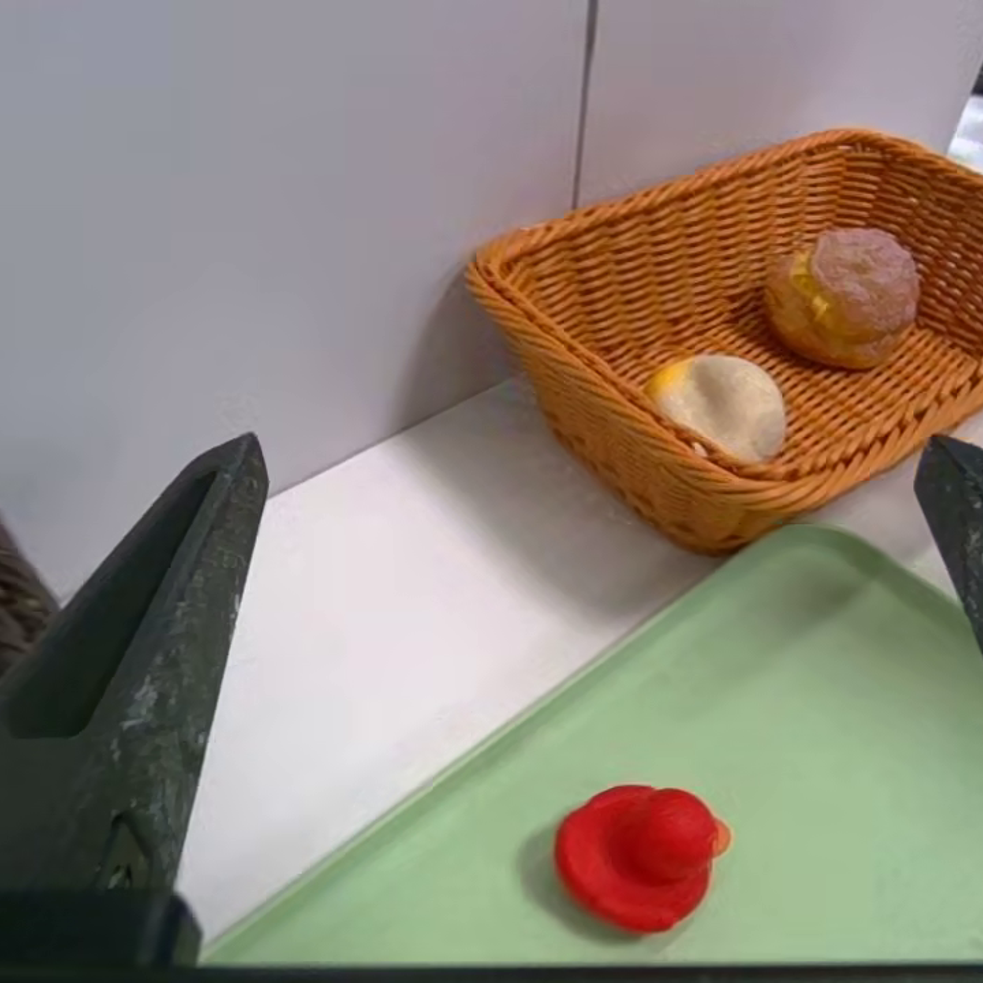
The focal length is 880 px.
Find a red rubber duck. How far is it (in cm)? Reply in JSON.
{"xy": [645, 837], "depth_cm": 27.3}
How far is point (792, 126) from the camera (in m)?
0.520
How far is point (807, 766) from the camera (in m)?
0.323
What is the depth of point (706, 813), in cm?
27.5
